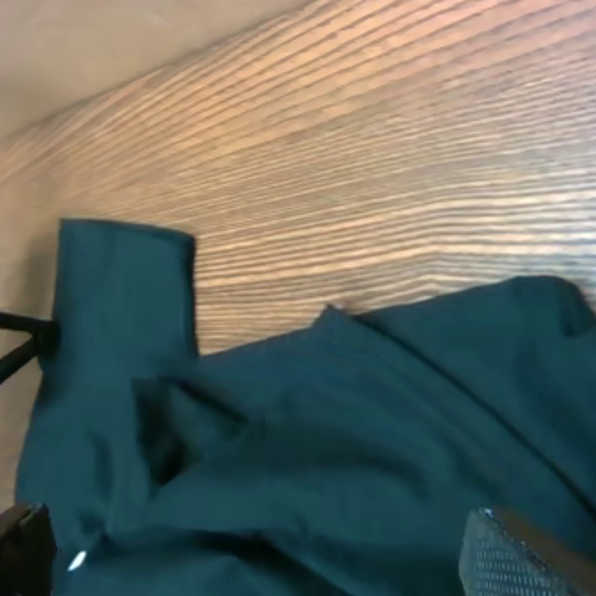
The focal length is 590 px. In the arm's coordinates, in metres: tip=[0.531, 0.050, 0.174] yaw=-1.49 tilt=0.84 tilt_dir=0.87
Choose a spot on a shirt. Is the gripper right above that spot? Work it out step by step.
Shirt: pixel (409, 450)
Where the gripper would land: (535, 453)
Error right in the picture ≈ -0.055 m
Error up in the picture ≈ -0.003 m
Picture right, in the arm's axes = (cos(yaw), sin(yaw)) = (cos(-1.49), sin(-1.49)) = (0.081, -0.997)
Picture up, in the arm's axes = (-sin(yaw), cos(yaw)) = (0.997, 0.081)
Move = error right × picture right + error up × picture up = -0.055 × (0.081, -0.997) + (-0.003) × (0.997, 0.081) = (-0.007, 0.055) m
New position = tip + move = (0.531, 0.050) + (-0.007, 0.055) = (0.524, 0.105) m
Distance to move = √((-0.007)² + 0.055²) = 0.055 m
Lined up (within 0.02 m)? 0.055 ≥ 0.02, so no
